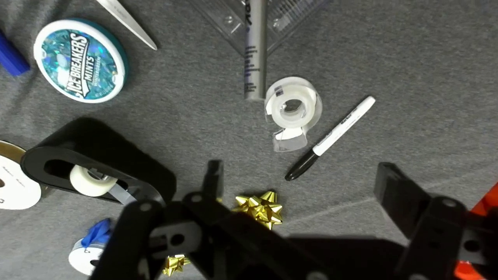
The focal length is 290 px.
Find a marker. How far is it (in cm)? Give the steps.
Position in the image: (312, 156)
Edges: (287, 180), (373, 97)
Apparent size = √((373 − 287)² + (180 − 97)²) = 120 px
True size ≈ 13.8 cm
Distance from the camera = focal length × true size / apparent size = 290 × 13.8 / 120 = 33.4 cm
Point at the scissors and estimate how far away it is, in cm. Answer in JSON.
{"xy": [127, 21], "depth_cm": 24.9}
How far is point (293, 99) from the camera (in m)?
0.29
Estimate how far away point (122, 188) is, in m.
0.30
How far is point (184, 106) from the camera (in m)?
0.30
